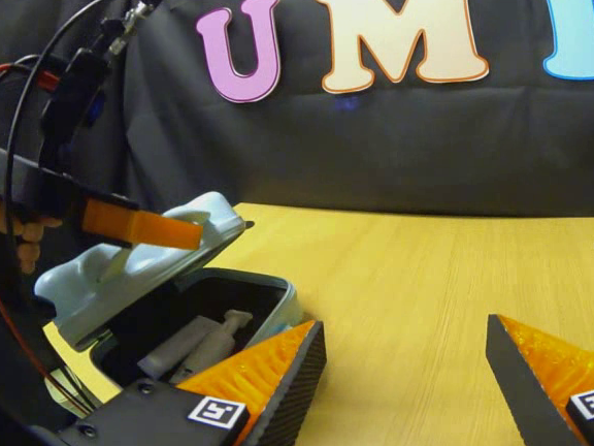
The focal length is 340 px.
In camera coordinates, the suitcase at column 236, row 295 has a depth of 533 millimetres.
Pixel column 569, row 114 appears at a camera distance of 485 millimetres.
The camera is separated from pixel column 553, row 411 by 59 millimetres.
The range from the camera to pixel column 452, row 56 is 549 millimetres.
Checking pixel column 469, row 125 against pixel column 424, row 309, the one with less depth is pixel column 424, row 309.
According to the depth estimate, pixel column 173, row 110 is 960 millimetres from the camera.
